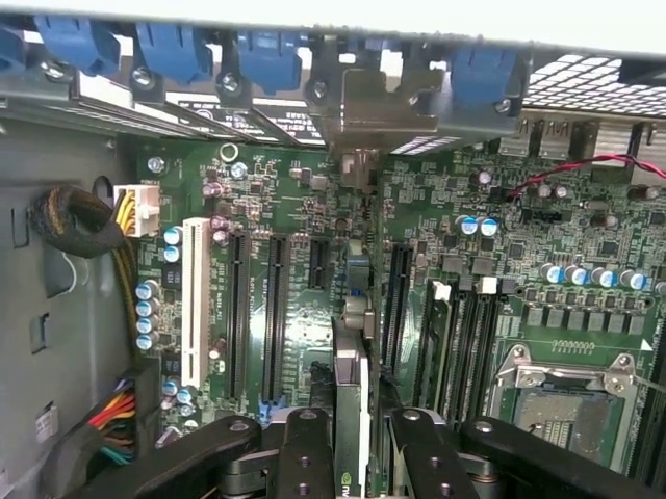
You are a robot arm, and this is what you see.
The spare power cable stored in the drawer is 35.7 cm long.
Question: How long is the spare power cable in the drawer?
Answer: The spare power cable is 35.7 cm long.

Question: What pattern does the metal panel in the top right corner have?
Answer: It has a mesh-like grid of many small openings.

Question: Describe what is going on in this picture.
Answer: A dark gripper reaches into an open computer case, with a card between its fingers. Beneath it is a green circuit board with slots, capacitors and a processor socket area. Bundled cables run along the left side, and blue tabs line the top edge of the case.

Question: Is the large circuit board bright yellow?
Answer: No, the large circuit board is green.

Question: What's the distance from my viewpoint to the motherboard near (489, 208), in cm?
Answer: 20.3 cm from the camera.

